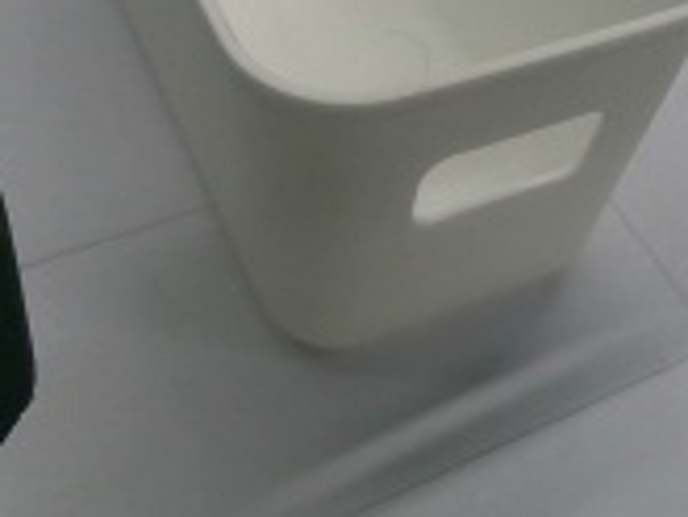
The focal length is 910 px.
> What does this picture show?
A white plastic bin with rounded corners and a cut-out handle sits on a grey tiled surface, with a dark object at the left edge.
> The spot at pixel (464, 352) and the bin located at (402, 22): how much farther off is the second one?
65 millimeters
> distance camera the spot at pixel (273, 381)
217 millimeters
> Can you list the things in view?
There is a white bin, a grey tiled surface and part of a dark object at the left edge.
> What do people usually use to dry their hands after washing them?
A towel.
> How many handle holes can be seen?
Just one.
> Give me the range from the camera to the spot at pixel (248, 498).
200 millimeters
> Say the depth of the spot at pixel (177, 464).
204 millimeters
